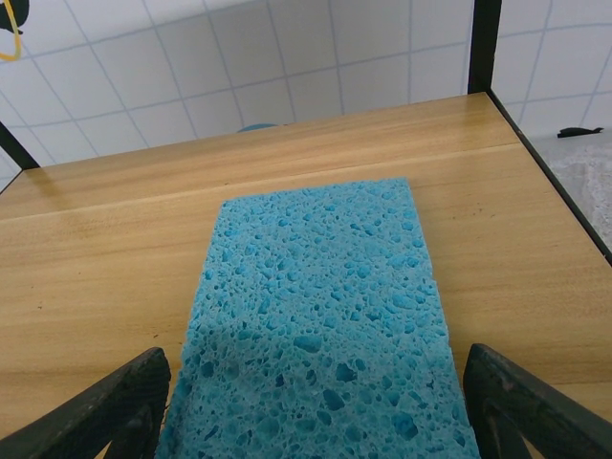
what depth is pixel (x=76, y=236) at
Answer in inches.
7.1 in from the camera.

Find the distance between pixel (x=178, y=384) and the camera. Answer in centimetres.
Estimated at 9.5 cm.

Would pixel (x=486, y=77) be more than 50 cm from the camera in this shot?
no

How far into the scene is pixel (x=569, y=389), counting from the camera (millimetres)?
About 93 mm.

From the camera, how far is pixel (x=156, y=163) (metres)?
Pixel (x=156, y=163) sits about 0.215 m away.

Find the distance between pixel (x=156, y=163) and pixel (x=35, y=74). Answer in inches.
That's roughly 14.0 in.

